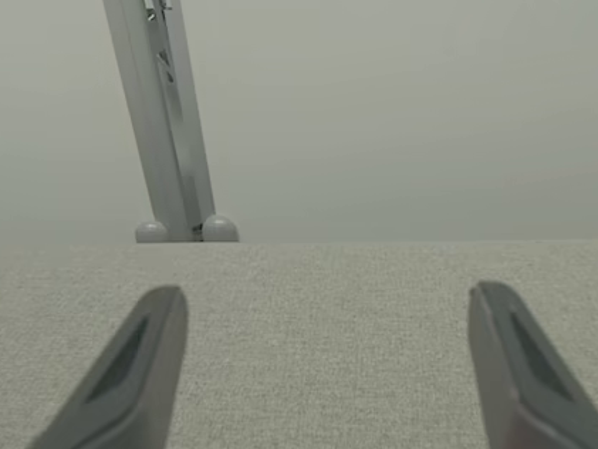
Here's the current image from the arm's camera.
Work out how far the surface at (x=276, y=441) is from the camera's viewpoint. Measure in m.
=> 0.300
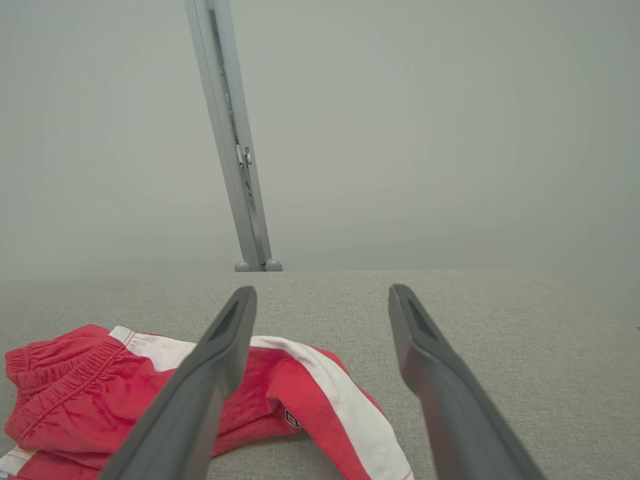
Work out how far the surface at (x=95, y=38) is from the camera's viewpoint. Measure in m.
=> 0.627
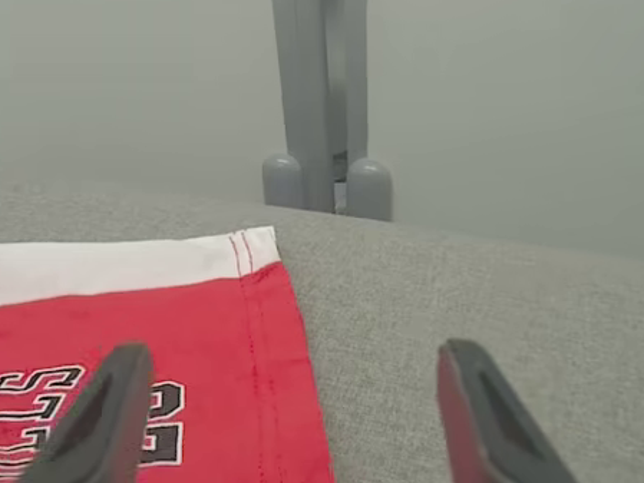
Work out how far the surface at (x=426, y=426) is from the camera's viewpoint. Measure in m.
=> 0.206
